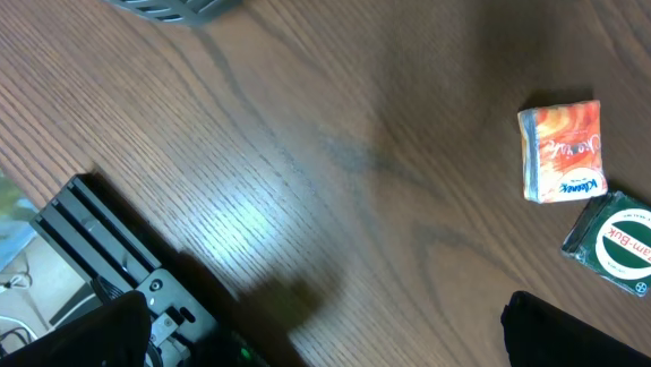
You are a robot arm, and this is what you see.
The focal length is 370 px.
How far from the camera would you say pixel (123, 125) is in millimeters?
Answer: Maybe 316 millimetres.
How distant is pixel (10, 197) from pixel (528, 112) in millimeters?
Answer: About 446 millimetres apart.
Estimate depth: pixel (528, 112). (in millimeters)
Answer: Close to 284 millimetres.
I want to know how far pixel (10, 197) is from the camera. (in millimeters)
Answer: I'd say 324 millimetres.
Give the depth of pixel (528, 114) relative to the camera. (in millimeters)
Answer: Roughly 283 millimetres from the viewpoint.
